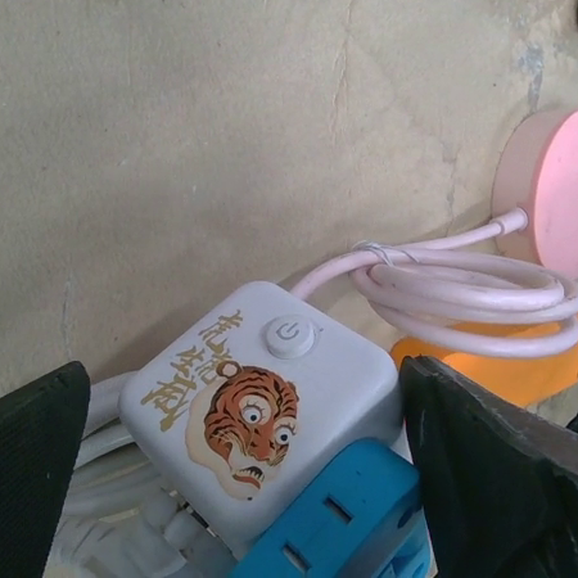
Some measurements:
Q1. distance from fingertips to the pink round disc near x=559, y=172?
[A] 350 mm [B] 238 mm
A1. [B] 238 mm

